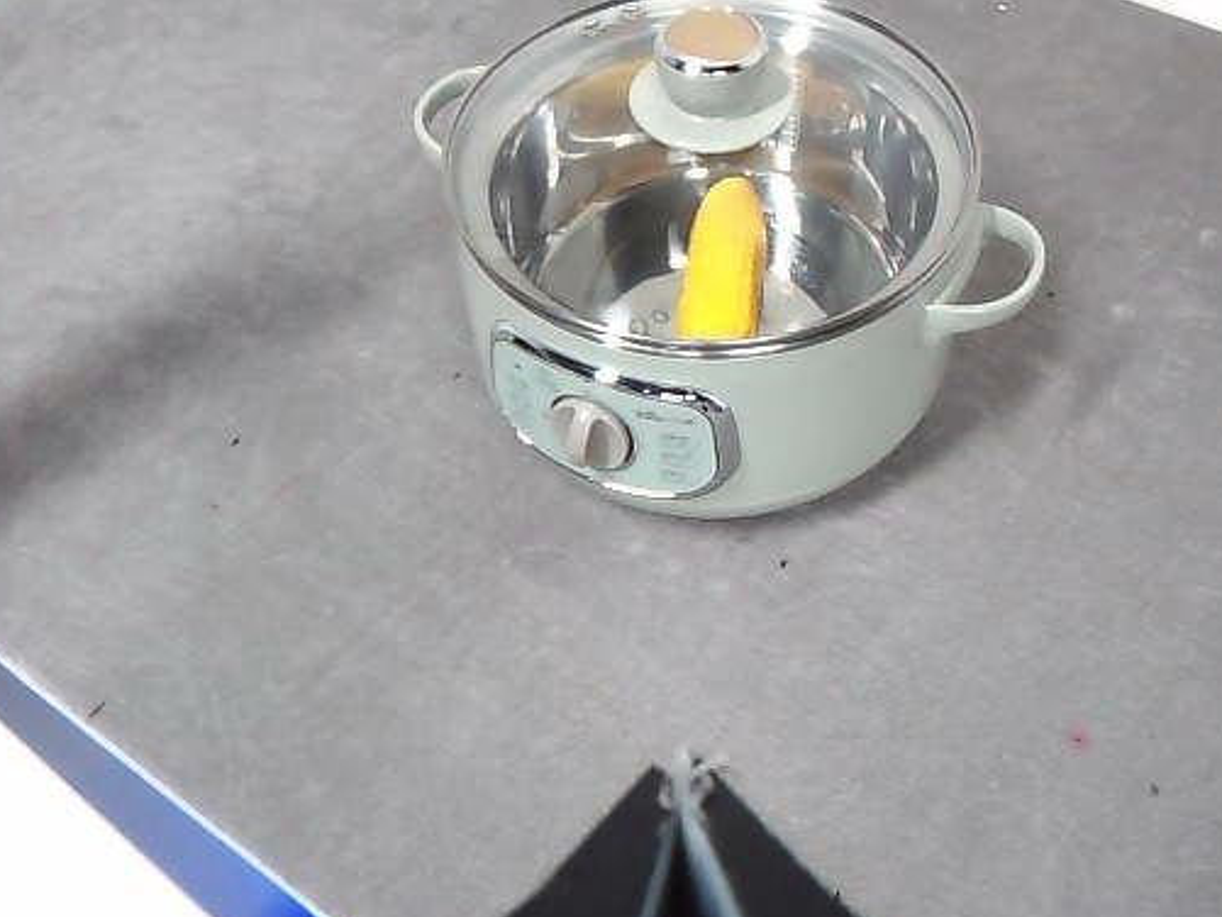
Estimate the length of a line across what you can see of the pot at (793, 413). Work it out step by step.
Actual size ≈ 24.4 cm
Edges: (484, 359), (972, 120)
Apparent size = √((972 − 484)² + (359 − 120)²) = 543 px
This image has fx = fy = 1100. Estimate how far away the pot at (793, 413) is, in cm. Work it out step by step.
Depth = focal length × actual size / apparent size = 1100 × 24.4 / 543 = 49.4 cm
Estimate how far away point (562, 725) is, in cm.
50.2
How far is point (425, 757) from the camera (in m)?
0.495
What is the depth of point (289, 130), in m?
0.709
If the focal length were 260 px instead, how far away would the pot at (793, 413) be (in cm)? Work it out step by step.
Depth = focal length × actual size / apparent size = 260 × 24.4 / 543 = 11.7 cm
